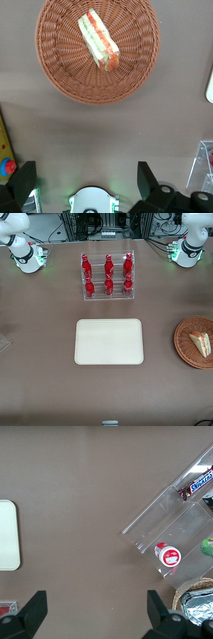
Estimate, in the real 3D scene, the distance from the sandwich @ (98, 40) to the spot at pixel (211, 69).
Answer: Roughly 332 millimeters in a straight line.
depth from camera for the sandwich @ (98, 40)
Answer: The camera is 353 millimeters from the sandwich @ (98, 40).
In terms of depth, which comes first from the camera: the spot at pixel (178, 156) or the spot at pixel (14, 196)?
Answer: It looks like the spot at pixel (14, 196) is nearer.
